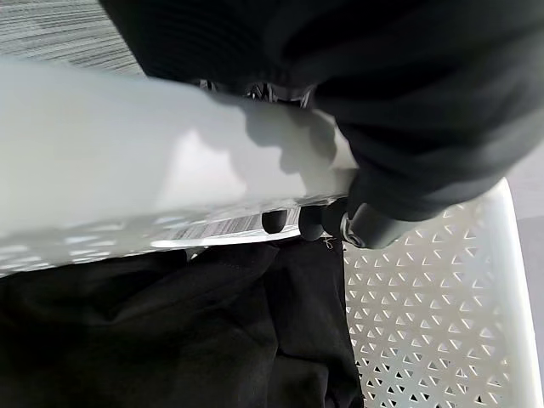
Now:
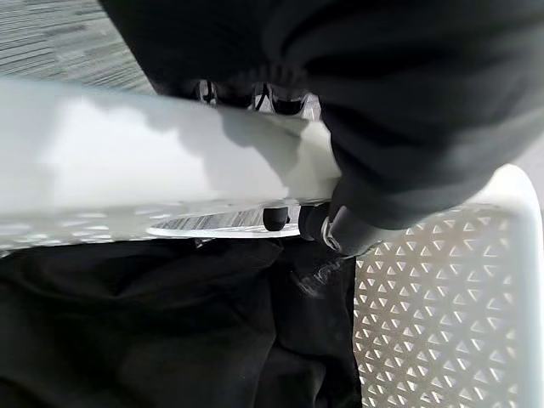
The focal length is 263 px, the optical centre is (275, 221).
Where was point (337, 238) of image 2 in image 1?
on the gripper
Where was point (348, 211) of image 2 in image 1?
on the gripper
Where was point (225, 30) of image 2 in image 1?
on the gripper
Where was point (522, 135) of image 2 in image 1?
on the gripper
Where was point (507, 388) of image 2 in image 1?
out of view
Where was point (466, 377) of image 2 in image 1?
out of view
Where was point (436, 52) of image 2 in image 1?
on the gripper
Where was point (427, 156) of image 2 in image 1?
on the gripper
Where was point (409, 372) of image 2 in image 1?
out of view
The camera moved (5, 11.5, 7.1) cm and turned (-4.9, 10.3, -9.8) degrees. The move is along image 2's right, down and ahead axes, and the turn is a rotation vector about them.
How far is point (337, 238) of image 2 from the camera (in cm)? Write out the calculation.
In image 1: it moves with the camera, so can't triangulate
Depth ≈ 11.0 cm
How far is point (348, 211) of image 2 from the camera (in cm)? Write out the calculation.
In image 1: it moves with the camera, so can't triangulate
Depth ≈ 9.1 cm
